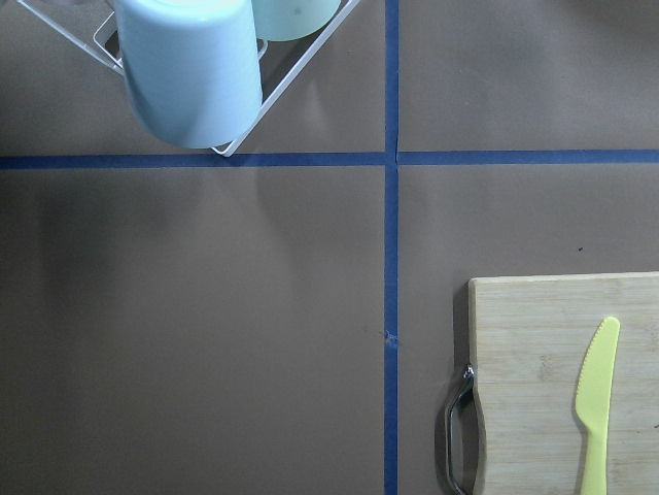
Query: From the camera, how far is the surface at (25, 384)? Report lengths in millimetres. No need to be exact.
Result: About 360 millimeters.
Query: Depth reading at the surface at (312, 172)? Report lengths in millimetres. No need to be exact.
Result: About 350 millimeters.
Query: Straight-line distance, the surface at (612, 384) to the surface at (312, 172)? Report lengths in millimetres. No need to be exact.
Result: About 256 millimeters.
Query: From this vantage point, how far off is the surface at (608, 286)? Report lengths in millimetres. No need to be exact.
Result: About 329 millimeters.
